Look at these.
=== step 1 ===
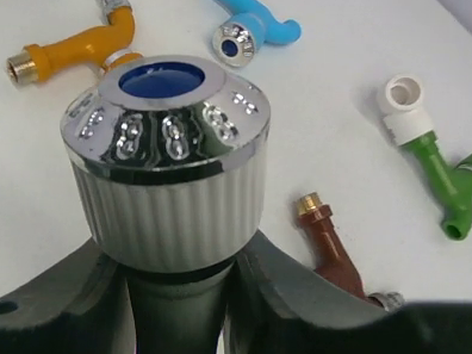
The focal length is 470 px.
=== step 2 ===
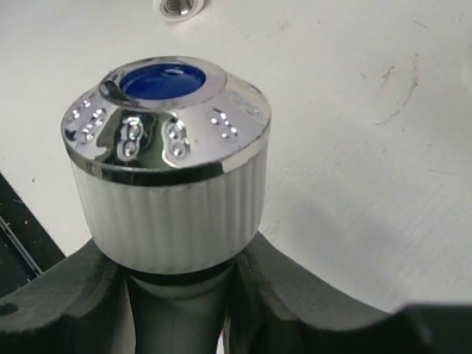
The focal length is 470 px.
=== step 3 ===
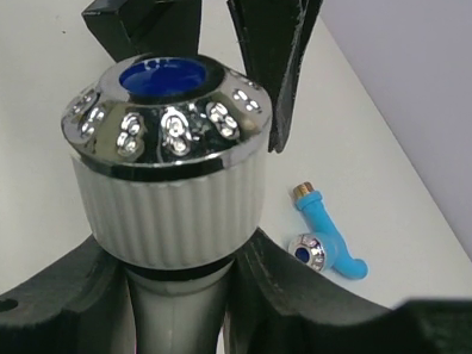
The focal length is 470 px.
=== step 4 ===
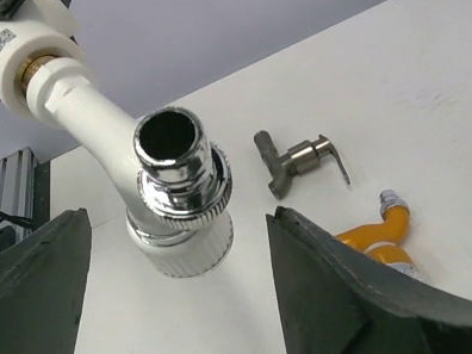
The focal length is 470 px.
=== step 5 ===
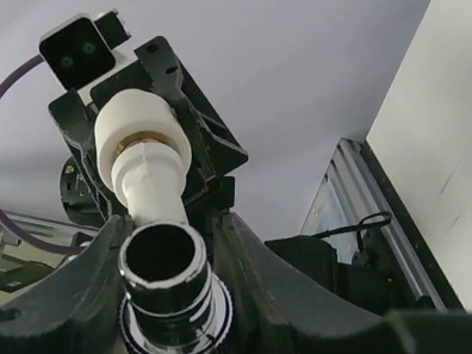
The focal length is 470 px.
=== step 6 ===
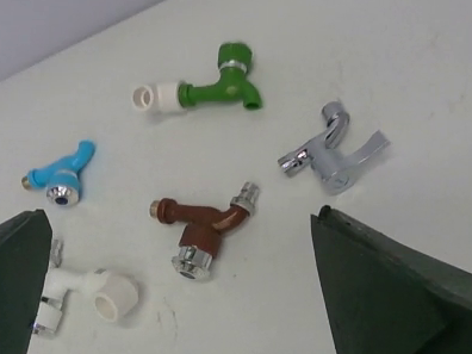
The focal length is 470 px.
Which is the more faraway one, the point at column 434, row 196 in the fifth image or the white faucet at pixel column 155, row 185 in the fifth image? That would be the point at column 434, row 196 in the fifth image.
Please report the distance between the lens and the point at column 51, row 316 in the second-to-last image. Roughly 6.6 cm.
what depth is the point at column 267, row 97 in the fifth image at Roughly 74.1 cm.
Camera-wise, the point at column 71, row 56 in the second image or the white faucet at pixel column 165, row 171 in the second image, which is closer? That's the white faucet at pixel column 165, row 171 in the second image.
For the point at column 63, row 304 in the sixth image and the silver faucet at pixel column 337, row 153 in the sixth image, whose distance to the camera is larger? My answer is the point at column 63, row 304 in the sixth image.
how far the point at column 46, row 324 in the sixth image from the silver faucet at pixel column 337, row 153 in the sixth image 34.1 cm or so.
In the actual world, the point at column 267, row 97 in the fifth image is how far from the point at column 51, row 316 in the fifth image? Best guess: 69.5 cm.
